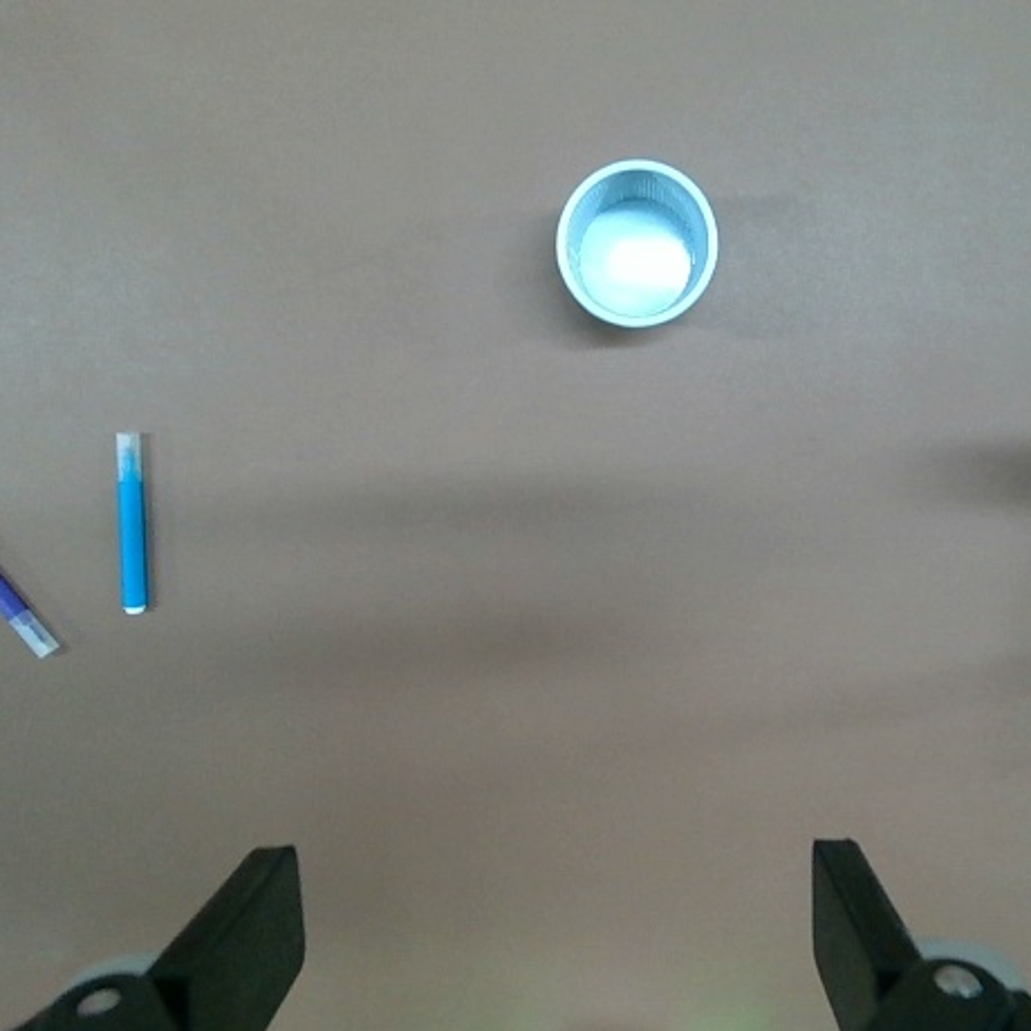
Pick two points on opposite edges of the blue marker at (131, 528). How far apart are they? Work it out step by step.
Actual span ≈ 13.0 cm
Edges: (127, 433), (136, 612)
Span in pixels = √((136 − 127)² + (612 − 433)²) = 179 px
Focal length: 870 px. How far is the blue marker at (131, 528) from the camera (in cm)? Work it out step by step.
Distance from the camera = focal length × actual span / span in pixels = 870 × 13.0 / 179 = 63.2 cm
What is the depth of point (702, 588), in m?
0.62
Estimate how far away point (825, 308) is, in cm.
57.9
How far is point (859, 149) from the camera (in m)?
0.56
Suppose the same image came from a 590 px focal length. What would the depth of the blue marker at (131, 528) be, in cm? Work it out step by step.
Distance from the camera = focal length × actual span / span in pixels = 590 × 13.0 / 179 = 42.8 cm
